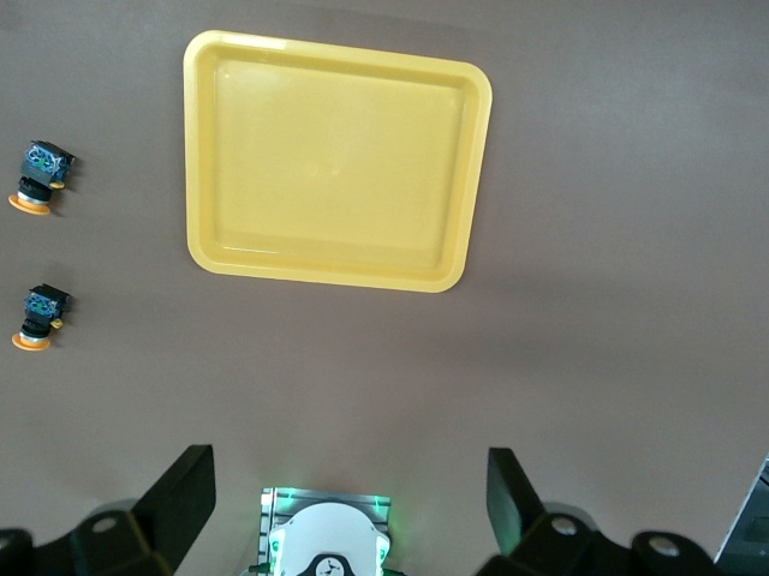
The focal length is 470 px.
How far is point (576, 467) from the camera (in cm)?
71.3
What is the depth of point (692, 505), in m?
0.75
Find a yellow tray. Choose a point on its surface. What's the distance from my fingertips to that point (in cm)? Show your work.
Where the fingertips would meet: at (356, 458), depth ≈ 16.4 cm
Yellow tray: at (334, 156), depth ≈ 55.0 cm
Ahead = object depth − fingertip depth = 55.0 − 16.4 = 38.6 cm
Right of the fingertips ≈ -5.2 cm
Down from the fingertips ≈ -21.8 cm
Straight-line distance = √(ahead² + right² + down²) = √(38.6² + (-5.2)² + (-21.8)²) = 44.6 cm
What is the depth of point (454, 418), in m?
0.67
